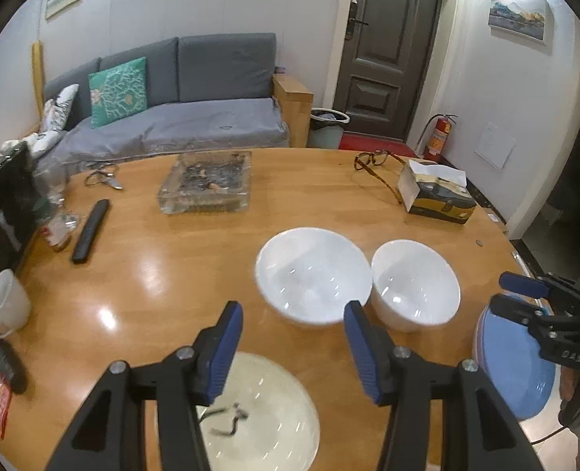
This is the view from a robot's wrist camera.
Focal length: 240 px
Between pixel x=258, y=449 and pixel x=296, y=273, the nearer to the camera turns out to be pixel x=258, y=449.
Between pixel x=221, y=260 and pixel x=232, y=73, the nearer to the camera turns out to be pixel x=221, y=260.
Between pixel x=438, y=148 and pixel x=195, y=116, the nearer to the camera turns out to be pixel x=195, y=116.
